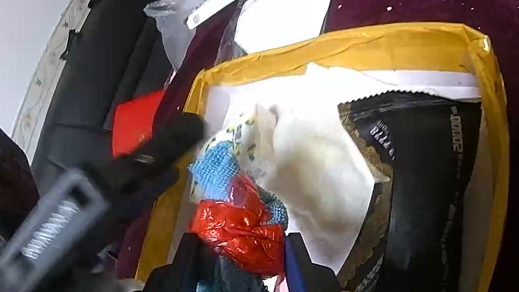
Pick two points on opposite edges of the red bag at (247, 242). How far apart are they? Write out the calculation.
Real size ≈ 3.6 cm
Endpoints: (217, 200), (271, 276)
Apparent size = √((271 − 217)² + (276 − 200)²) = 93 px
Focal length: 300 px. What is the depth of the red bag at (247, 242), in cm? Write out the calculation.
Distance from the camera = focal length × real size / apparent size = 300 × 3.6 / 93 = 11.6 cm
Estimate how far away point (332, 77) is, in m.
0.168
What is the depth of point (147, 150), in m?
0.128
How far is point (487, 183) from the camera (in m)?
0.102
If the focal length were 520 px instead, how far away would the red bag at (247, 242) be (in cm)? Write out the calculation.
Distance from the camera = focal length × real size / apparent size = 520 × 3.6 / 93 = 20.1 cm
